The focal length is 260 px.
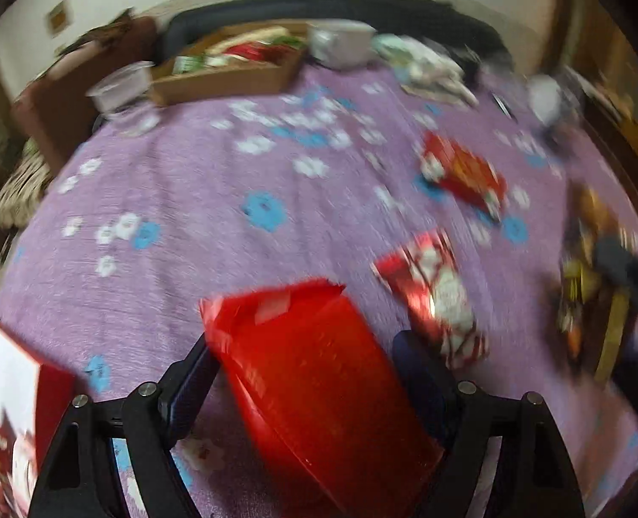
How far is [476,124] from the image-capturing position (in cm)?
22.7

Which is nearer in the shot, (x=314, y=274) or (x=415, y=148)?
(x=314, y=274)

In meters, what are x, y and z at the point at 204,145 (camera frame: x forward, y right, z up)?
(0.190, -0.094, 0.096)

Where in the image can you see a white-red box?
[8,388]

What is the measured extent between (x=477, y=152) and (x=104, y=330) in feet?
1.046

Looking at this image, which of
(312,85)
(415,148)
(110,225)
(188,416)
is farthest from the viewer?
(312,85)

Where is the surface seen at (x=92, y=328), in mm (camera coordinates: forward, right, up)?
(112, -139, -43)

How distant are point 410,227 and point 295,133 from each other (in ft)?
0.391

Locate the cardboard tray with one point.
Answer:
(230, 77)

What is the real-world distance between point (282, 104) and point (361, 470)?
0.277m

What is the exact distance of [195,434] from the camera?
0.297ft

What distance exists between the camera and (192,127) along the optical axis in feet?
0.682

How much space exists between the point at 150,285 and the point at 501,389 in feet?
0.665

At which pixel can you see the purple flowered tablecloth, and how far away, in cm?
[169, 190], 16.4 cm

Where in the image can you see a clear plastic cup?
(121, 92)

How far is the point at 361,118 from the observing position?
20.9 centimetres

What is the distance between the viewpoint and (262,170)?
6.76 inches

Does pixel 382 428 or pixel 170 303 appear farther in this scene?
pixel 170 303

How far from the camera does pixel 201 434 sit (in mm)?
91

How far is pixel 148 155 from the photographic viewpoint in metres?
0.188

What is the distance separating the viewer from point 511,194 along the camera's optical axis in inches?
6.75

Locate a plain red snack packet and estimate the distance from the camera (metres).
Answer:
(320, 380), 0.082 metres

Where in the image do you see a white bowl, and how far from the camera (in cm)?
(339, 40), 23.7 cm
